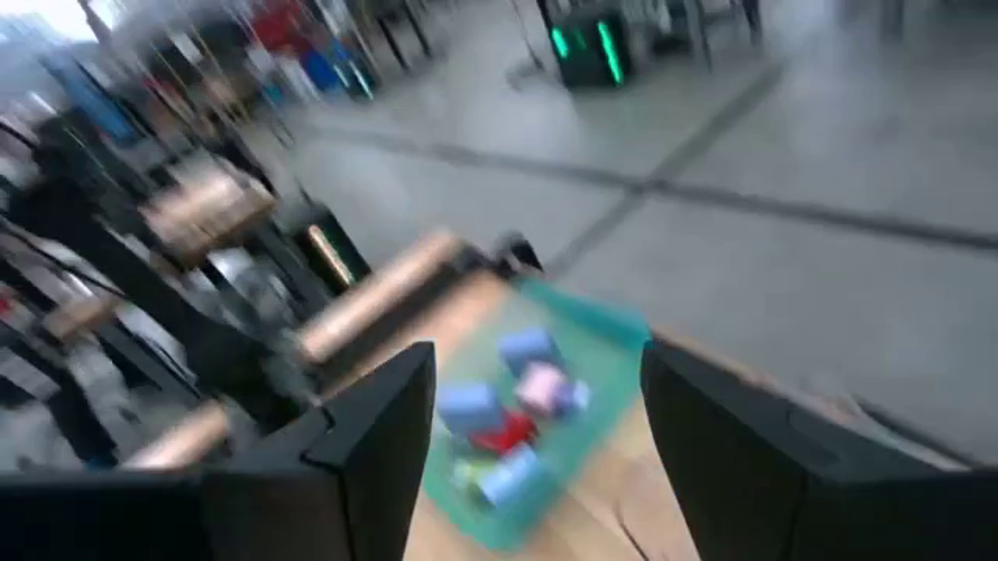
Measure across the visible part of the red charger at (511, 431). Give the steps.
Actual size ≈ 5.3 cm
Opposite edges: (485, 449), (530, 419)
Size in the image = sqrt((530 - 485)^2 + (449 - 419)^2) = 54 px
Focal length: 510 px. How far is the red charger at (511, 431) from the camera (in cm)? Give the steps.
Depth = focal length * actual size / size in the image = 510 * 5.3 / 54 = 50.1 cm
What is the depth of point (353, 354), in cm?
73.0
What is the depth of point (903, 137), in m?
1.93
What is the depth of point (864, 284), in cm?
150.3
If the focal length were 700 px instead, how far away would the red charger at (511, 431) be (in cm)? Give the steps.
Depth = focal length * actual size / size in the image = 700 * 5.3 / 54 = 68.7 cm
